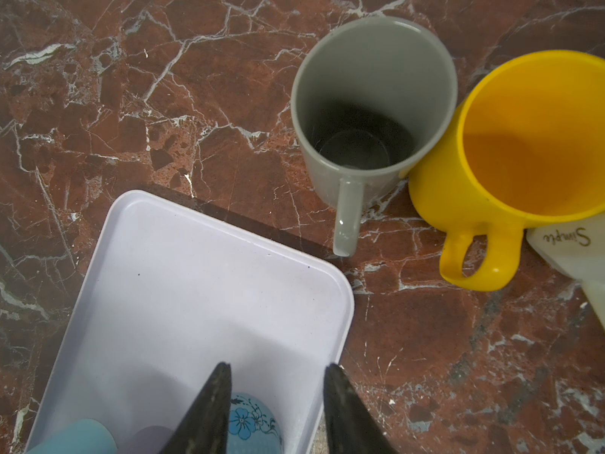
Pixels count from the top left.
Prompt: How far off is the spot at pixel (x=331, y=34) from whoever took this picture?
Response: 144 mm.

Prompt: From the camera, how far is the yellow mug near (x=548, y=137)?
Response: 185 mm.

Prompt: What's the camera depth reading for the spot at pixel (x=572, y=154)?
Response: 173 mm.

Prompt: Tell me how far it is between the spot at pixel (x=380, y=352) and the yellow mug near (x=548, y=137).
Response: 185 mm.

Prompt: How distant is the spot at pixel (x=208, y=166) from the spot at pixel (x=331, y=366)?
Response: 232 mm.

